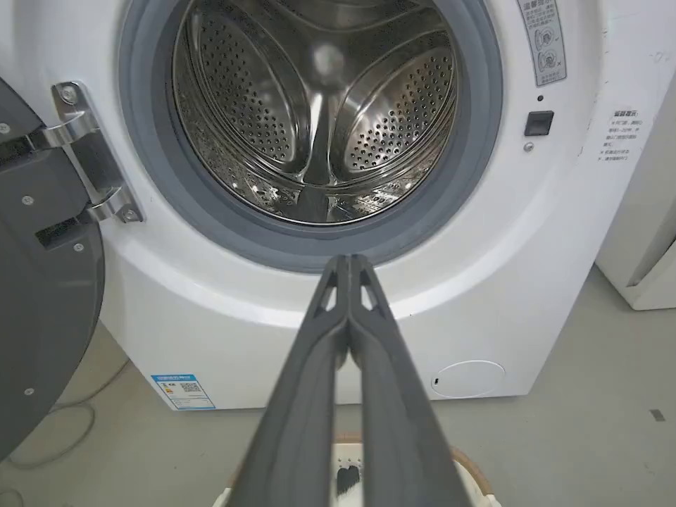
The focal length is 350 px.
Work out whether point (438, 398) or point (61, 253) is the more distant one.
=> Point (438, 398)
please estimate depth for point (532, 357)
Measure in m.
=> Approximately 0.50 metres
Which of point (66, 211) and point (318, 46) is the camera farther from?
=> Point (318, 46)
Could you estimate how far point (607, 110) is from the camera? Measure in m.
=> Approximately 0.27 metres
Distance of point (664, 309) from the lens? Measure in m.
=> Approximately 0.69 metres
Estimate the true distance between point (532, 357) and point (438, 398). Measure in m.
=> Approximately 0.17 metres
